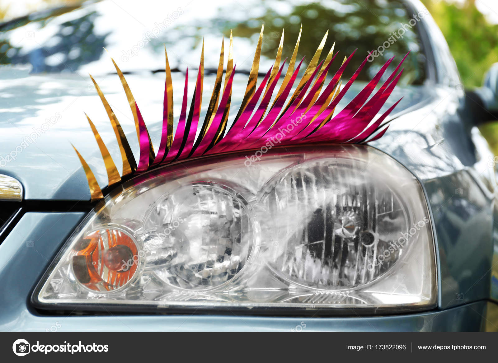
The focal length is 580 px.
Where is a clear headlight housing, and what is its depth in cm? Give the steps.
Pixel: (254, 238)
Edges: (60, 253), (430, 226)
Apparent size = sqrt((430 - 60)^2 + (253 - 226)^2) = 371 px
Real size: about 43.3 cm
Depth = focal length * real size / apparent size = 580 * 43.3 / 371 = 67.7 cm
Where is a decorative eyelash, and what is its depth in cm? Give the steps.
Pixel: (247, 120)
Edges: (76, 150), (394, 85)
Apparent size = sqrt((394 - 76)^2 + (150 - 85)^2) = 325 px
Real size: about 37.4 cm
Depth = focal length * real size / apparent size = 580 * 37.4 / 325 = 66.7 cm
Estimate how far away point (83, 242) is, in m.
0.645
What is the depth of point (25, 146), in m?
0.663
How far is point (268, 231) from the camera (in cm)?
67.9
